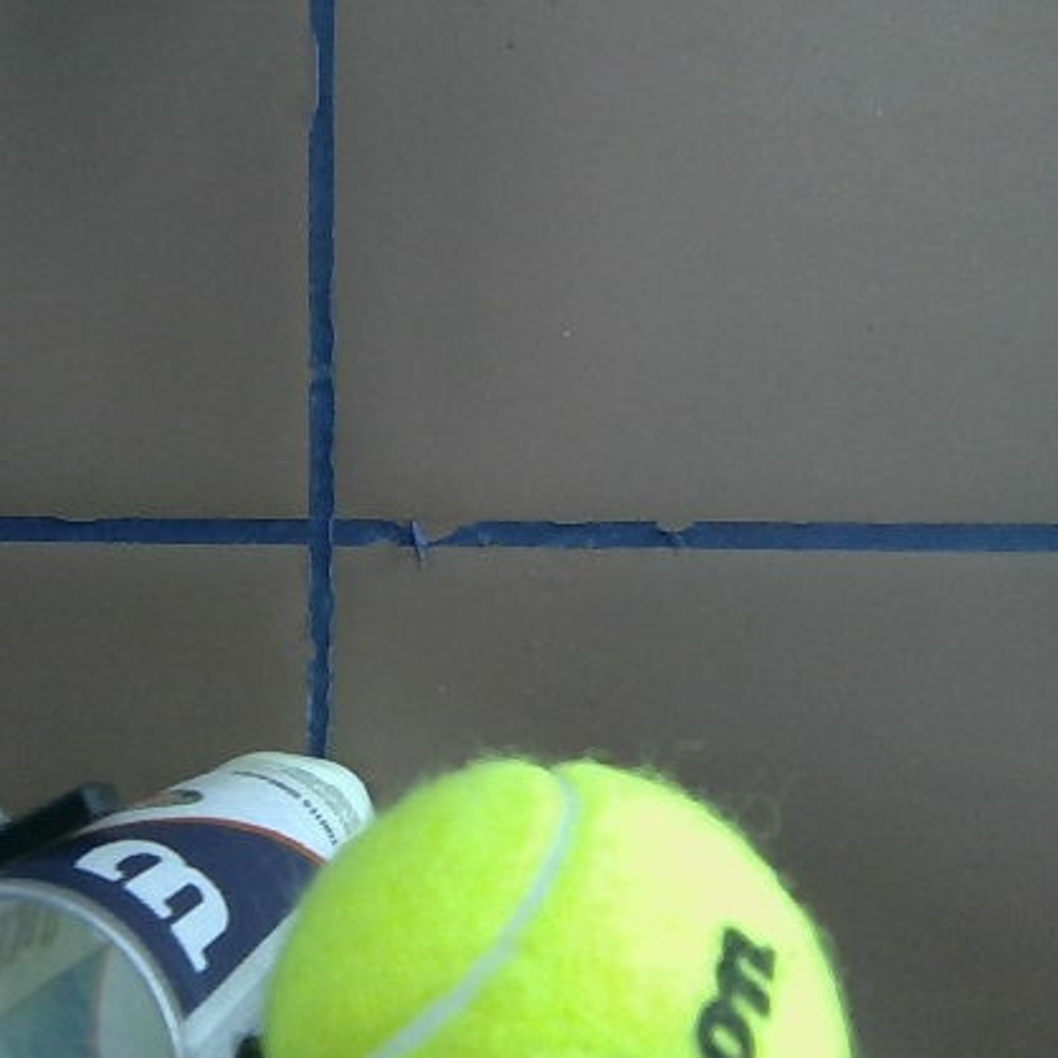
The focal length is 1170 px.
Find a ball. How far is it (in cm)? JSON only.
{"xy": [565, 914], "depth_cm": 13.1}
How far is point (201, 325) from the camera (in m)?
0.457
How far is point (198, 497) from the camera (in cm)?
45.3
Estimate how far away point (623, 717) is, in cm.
42.4
